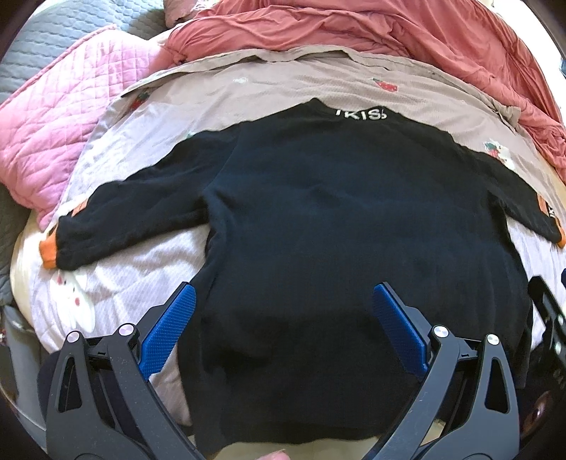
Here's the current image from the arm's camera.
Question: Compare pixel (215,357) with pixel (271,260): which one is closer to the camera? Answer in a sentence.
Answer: Pixel (215,357) is closest.

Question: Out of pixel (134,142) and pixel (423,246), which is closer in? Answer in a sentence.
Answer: Pixel (423,246) is closer to the camera.

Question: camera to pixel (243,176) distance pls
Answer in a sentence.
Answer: It's 0.240 metres away.

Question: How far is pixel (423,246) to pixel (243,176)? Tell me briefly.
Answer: Roughly 0.211 metres in a straight line.

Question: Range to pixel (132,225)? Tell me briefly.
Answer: Approximately 0.212 metres.

